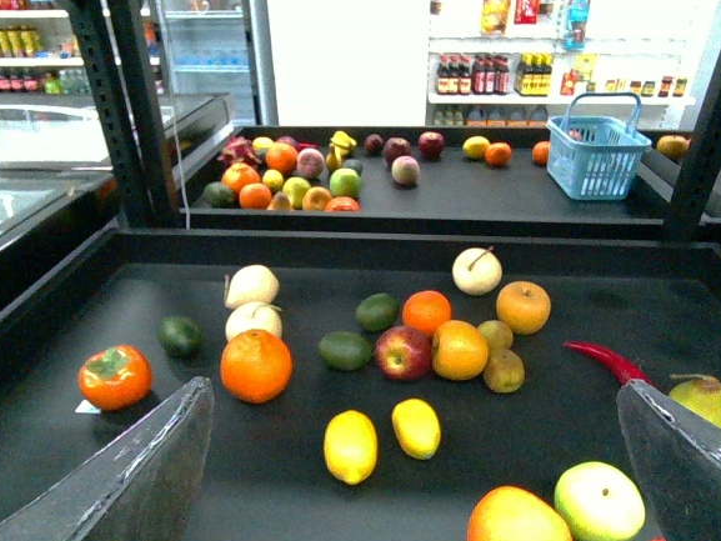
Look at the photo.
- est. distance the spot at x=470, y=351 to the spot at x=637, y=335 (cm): 32.6
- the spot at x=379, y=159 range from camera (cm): 167.0
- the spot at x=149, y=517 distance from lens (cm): 7.7
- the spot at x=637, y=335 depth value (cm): 80.7
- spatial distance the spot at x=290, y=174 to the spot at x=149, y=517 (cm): 149.6
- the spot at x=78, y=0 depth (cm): 82.3
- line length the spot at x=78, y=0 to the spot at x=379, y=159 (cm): 99.6
